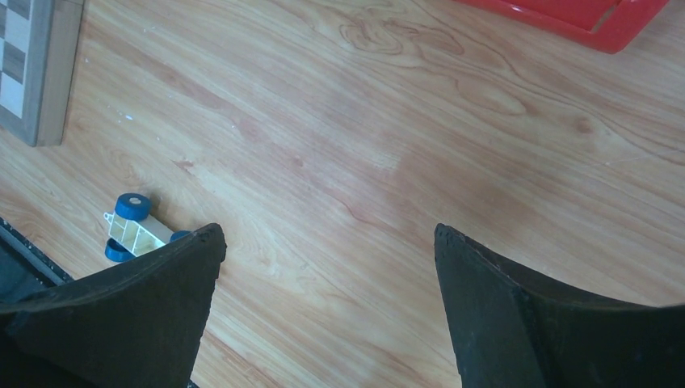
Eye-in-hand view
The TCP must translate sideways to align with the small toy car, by 17.2cm to the left.
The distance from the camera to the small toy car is 30.6cm.
